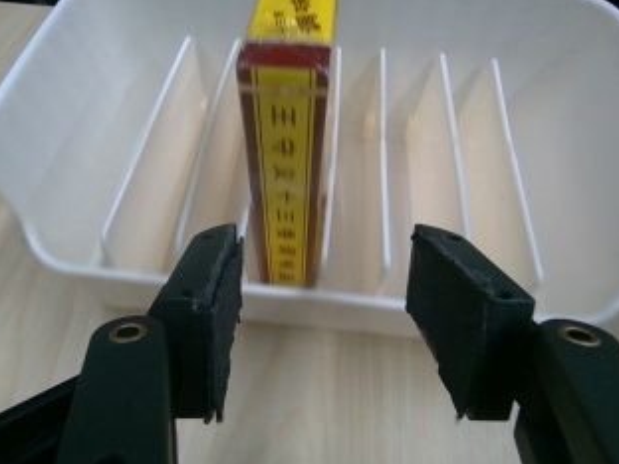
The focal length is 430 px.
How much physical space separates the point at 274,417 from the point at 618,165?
6.66 inches

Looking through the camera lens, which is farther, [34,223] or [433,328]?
[34,223]

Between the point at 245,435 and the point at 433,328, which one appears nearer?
the point at 433,328

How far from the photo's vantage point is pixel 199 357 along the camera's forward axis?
0.241ft

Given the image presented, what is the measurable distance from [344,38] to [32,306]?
20.1 cm

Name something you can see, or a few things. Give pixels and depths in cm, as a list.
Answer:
- tray (48, 143): 16.9 cm
- yellow box (284, 155): 13.8 cm

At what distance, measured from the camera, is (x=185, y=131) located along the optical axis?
0.23m

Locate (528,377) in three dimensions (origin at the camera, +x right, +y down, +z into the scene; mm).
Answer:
(36, 24, 73)

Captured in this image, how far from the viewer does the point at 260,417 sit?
0.587ft

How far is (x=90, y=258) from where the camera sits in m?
0.20

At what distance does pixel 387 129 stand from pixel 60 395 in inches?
8.95

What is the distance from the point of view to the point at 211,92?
245 millimetres

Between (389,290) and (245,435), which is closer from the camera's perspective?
(245,435)

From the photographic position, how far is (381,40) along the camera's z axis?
215 millimetres

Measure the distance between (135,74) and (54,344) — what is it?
14.4 cm

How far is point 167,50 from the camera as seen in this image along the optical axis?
0.740ft

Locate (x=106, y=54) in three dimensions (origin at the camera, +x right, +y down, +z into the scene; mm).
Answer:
(-100, -87, 205)

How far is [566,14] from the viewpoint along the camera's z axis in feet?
0.64
